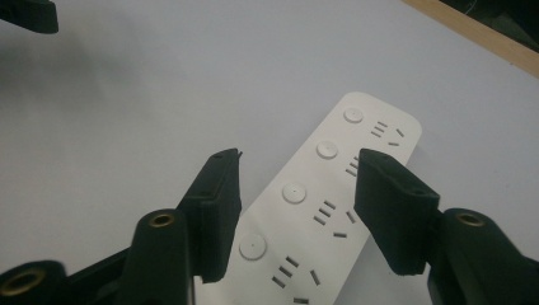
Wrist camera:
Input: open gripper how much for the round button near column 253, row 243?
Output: approx. 1.5 cm
